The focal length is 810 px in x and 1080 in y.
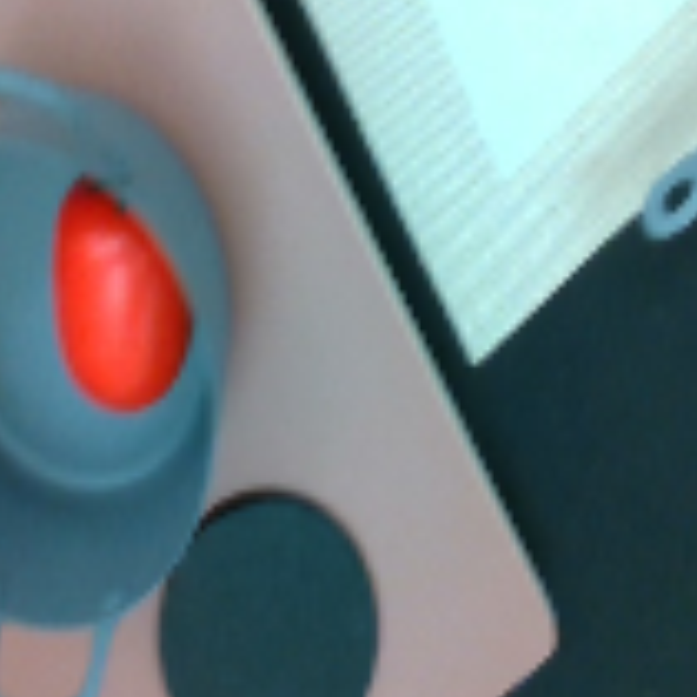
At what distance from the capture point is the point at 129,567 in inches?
12.39

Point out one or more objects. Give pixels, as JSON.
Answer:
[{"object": "red tomato", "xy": [122, 295]}]

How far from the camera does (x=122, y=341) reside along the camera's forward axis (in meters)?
0.307

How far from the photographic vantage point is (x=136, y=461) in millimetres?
336

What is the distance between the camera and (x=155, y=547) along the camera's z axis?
312 mm
